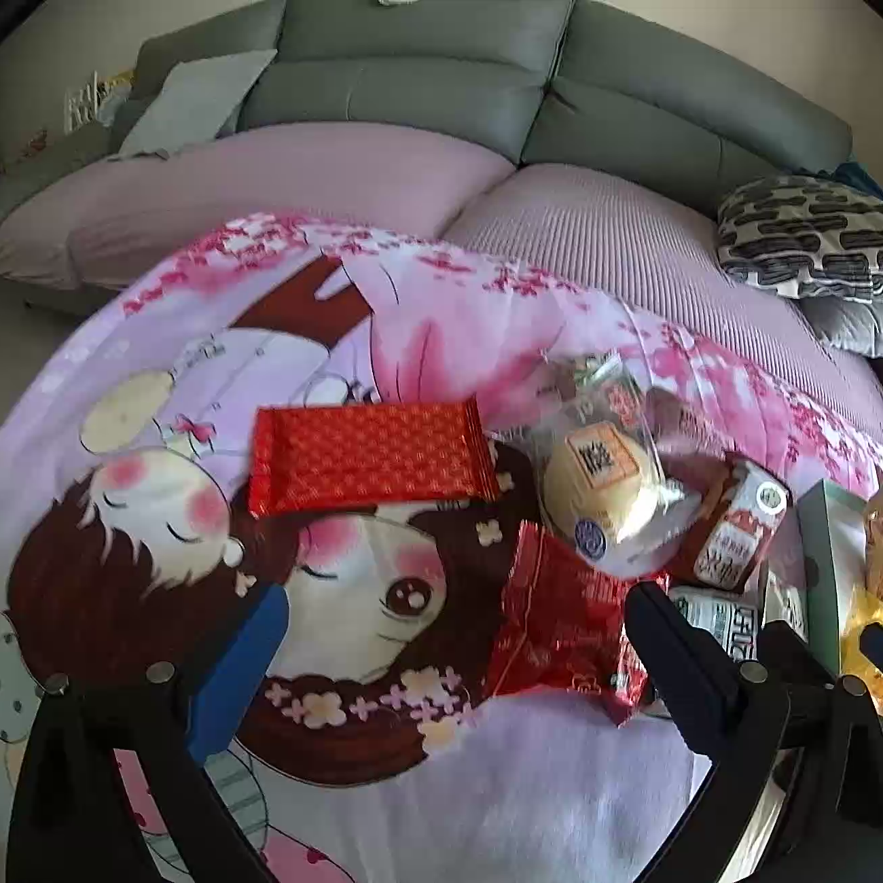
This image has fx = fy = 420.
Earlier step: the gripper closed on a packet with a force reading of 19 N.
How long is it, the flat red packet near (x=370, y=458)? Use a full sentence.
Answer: Along its longest axis, the flat red packet near (x=370, y=458) measures 12.0 cm.
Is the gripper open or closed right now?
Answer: It is open.
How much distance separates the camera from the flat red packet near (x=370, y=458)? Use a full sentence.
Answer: The distance between the camera and the flat red packet near (x=370, y=458) comes out to 19.9 cm.
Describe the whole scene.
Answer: Several packaged items, including red packets and a round item in clear wrapping, lie on a pink and purple cloth printed with cartoon children. Behind it is a grey-green sofa with pink seat covers and some cushions. Dark gripper parts show at the bottom of the view.
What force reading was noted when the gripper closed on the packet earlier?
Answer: 19 N
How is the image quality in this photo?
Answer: The photo is somewhat soft and grainy, but the main objects are easy to make out.
